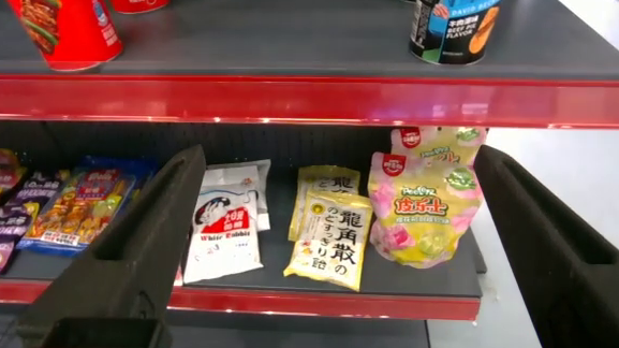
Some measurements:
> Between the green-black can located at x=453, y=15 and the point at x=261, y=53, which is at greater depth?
point at x=261, y=53
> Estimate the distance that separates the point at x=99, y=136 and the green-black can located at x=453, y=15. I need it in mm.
756
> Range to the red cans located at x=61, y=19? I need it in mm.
272
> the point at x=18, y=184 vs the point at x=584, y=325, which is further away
point at x=18, y=184
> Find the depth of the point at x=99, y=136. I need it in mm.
771
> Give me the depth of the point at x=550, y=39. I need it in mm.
322
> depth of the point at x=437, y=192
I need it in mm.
537
